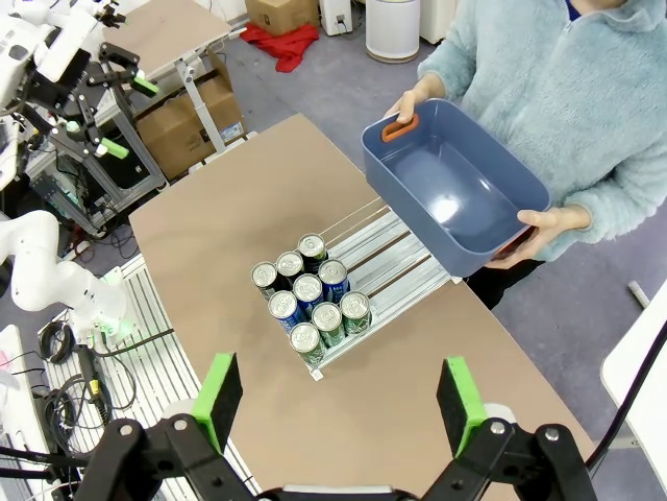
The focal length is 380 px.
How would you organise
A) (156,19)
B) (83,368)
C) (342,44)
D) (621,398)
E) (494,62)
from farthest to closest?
(342,44) > (156,19) > (83,368) > (621,398) > (494,62)

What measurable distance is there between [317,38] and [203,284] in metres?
2.643

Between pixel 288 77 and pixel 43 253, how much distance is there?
2283 millimetres

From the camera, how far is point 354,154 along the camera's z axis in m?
2.121

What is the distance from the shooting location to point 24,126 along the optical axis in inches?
62.93

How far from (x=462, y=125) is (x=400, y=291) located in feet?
1.196

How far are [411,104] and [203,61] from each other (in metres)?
2.232

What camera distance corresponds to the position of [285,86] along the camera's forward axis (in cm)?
245.9

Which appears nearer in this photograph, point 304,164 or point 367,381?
point 367,381

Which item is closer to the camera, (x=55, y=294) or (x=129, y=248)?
(x=55, y=294)

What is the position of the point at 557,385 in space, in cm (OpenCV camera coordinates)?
(104.5, 58.4, 145.7)

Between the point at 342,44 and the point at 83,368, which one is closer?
the point at 83,368

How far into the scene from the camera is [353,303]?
647mm

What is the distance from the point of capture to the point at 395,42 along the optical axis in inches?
89.88

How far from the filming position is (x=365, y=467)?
0.643 m

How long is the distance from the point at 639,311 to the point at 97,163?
3.027m

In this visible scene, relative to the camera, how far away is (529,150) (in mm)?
568

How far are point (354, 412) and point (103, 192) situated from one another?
6.690 ft

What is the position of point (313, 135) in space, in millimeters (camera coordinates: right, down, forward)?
(-55, -355, 1028)

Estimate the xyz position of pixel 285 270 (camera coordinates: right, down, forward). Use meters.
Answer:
(-0.089, 0.021, 0.704)

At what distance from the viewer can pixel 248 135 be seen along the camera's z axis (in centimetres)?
226.1

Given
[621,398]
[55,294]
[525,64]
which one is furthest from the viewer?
[55,294]

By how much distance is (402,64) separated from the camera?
2461 mm
